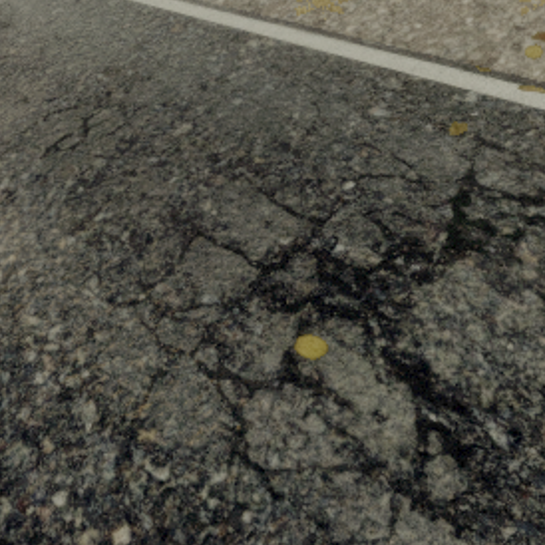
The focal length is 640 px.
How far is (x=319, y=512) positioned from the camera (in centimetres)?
276

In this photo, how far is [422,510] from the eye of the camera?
265 cm

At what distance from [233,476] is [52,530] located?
837 millimetres

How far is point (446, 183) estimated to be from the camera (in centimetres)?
349

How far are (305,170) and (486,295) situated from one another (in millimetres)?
1327

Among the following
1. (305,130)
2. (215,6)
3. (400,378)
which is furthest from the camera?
(215,6)

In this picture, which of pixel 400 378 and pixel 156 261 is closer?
pixel 400 378

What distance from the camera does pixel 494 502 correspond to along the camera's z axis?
2.60 m

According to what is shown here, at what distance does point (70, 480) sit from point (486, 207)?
2403mm

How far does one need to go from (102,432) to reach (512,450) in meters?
1.83

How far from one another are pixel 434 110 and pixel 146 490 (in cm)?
261

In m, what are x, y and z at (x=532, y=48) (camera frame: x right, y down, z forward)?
(1.73, -1.50, 4.05)

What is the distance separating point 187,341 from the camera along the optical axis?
338 centimetres

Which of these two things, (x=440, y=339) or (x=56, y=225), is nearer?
(x=440, y=339)

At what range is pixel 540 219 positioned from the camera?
320 cm

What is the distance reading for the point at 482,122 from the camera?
145 inches

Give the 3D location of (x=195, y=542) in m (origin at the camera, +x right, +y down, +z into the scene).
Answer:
(-0.31, 1.04, 2.84)

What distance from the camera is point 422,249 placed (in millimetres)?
3294

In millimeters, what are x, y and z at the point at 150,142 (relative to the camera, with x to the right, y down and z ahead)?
(-868, -938, 4411)

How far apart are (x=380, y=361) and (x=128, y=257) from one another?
1633 millimetres

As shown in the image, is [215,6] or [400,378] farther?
[215,6]

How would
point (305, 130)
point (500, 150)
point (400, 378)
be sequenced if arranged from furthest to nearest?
point (305, 130) > point (500, 150) > point (400, 378)

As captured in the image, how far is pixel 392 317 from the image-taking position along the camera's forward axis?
3129mm
